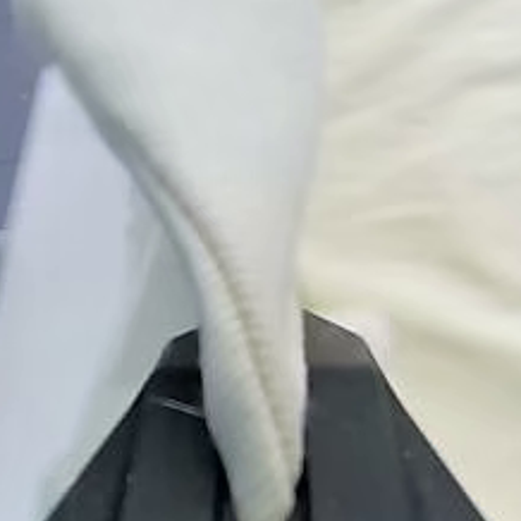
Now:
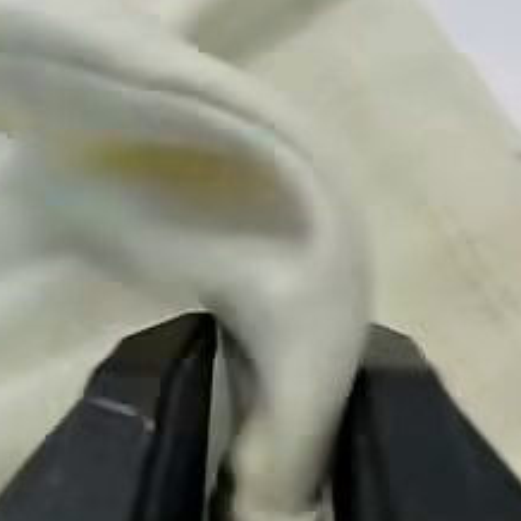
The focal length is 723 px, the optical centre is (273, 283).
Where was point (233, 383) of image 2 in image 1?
moved
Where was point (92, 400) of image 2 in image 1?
on the gripper
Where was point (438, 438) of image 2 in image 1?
on the gripper
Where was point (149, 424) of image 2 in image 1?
on the gripper
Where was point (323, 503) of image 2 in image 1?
on the gripper
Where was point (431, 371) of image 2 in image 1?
on the gripper
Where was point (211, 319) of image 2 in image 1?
on the gripper
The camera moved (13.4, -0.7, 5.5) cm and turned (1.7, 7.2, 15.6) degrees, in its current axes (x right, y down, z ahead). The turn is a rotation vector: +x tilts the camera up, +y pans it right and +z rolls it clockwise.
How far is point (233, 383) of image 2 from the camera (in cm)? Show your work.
Match in image 1: it moved, so can't triangulate
Depth ≈ 8.4 cm
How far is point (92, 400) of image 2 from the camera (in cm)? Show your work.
Match in image 1: it moves with the camera, so can't triangulate
Depth ≈ 7.0 cm
